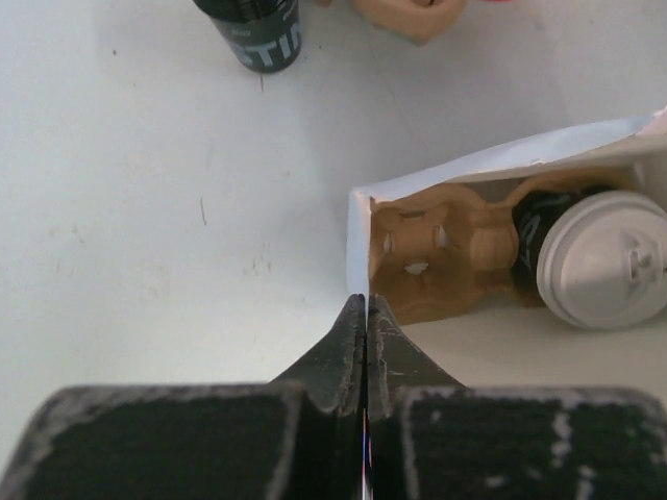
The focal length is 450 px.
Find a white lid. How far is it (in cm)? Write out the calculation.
Position in the image: (611, 255)
Edge pixels: (610, 192), (610, 328)
Span in pixels = 328 − 192 = 136 px
Real span ≈ 8.7 cm
Distance = focal length × real span / span in pixels = 450 × 8.7 / 136 = 28.8 cm
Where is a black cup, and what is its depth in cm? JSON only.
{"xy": [257, 23], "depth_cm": 35.0}
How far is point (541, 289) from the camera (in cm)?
28.7
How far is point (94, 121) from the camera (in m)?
0.430
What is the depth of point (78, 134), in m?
0.427
